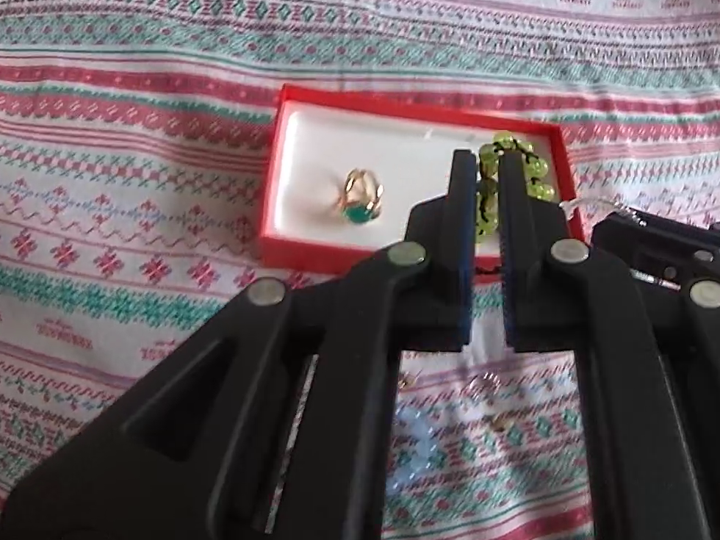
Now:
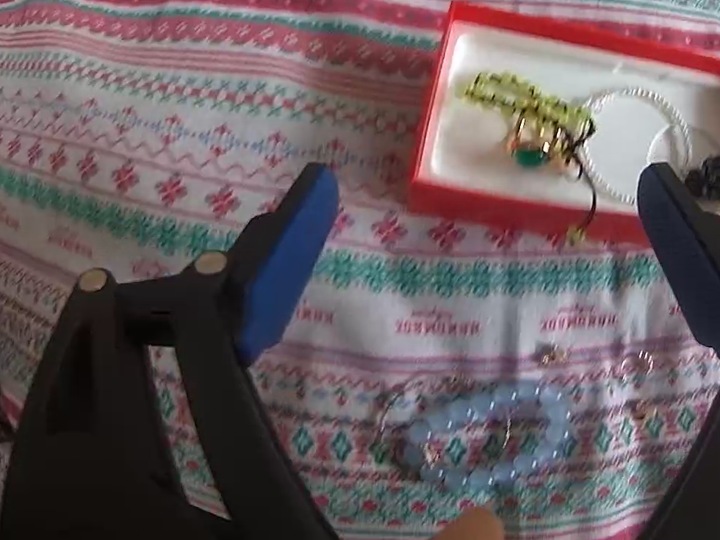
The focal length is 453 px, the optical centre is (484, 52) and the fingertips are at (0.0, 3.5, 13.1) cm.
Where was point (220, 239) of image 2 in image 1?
[110, 296]
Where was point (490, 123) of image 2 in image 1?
[323, 187]
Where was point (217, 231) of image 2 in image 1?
[108, 289]
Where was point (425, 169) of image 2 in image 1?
[270, 227]
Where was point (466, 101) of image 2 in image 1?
[300, 170]
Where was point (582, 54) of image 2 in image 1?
[398, 124]
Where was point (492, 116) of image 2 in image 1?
[324, 181]
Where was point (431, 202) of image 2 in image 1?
[281, 257]
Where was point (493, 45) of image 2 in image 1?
[321, 121]
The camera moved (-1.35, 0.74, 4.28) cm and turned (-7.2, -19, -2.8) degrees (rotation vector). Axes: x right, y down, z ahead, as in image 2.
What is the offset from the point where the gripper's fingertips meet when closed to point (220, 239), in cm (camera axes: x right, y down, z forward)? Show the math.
Match in image 1: (110, 296)
Lens distortion: too large to triangulate
Depth by eye ≈ 16.8 cm
Right of the camera ≈ -12.1 cm
Down from the camera ≈ 8.5 cm
From the fingertips = (right, down, depth) - fingertips = (-12.1, 8.5, 16.8) - (0.0, 3.5, 13.1) = (-12.1, 5.0, 3.7) cm
Would the fingertips close on that exact spot? no
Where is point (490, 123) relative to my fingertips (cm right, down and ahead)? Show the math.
Match in image 1: (323, 187)
Lens distortion: too large to triangulate
Depth by eye ≈ 20.4 cm
Right of the camera = (x - centre x) · depth / focal length = (490 - 484) · 20.4 / 453 = 0.3 cm
Down from the camera = (y - centre y) · depth / focal length = (123 - 52) · 20.4 / 453 = 3.2 cm
From the fingertips = (right, down, depth) - fingertips = (0.3, 3.2, 20.4) - (0.0, 3.5, 13.1) = (0.3, -0.3, 7.3) cm
Would the fingertips close on that exact spot? no
